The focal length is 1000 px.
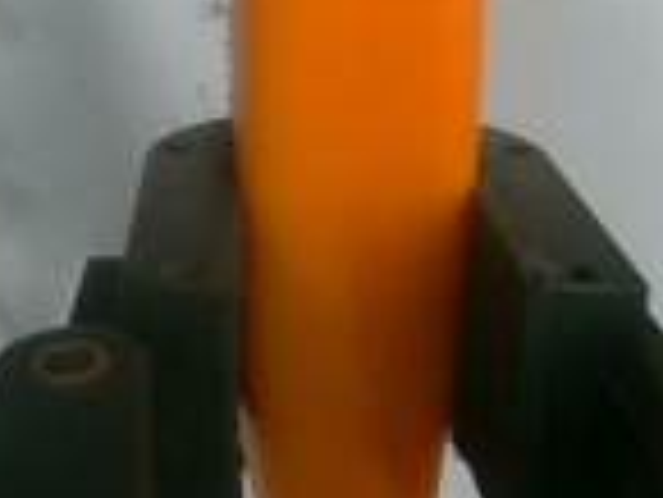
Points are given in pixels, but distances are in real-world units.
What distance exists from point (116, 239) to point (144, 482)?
0.491 feet

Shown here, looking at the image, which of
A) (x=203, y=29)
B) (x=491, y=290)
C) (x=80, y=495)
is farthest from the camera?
(x=203, y=29)

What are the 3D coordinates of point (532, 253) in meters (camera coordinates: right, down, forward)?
(0.016, 0.000, 0.080)

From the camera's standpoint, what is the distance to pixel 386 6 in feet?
0.275

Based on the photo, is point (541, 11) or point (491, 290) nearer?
point (491, 290)

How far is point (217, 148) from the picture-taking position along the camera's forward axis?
10.5cm

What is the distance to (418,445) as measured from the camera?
0.096 m

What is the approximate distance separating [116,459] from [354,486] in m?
0.038

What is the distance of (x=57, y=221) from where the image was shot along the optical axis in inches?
8.03

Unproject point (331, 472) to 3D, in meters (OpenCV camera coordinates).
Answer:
(0.000, 0.021, 0.096)

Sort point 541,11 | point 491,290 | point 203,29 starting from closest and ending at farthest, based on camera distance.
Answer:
point 491,290, point 203,29, point 541,11

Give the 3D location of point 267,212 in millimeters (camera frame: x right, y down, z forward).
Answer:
(-6, -3, 90)

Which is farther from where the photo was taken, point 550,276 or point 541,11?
point 541,11

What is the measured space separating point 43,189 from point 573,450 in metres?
0.149

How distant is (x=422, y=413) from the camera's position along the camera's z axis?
0.313 feet

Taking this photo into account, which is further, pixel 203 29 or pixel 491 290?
pixel 203 29

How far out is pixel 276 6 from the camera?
84 millimetres

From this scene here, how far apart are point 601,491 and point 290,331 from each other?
0.095ft

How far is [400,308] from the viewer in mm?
92

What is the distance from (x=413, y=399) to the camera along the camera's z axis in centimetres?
9.5

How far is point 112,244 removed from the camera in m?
0.206
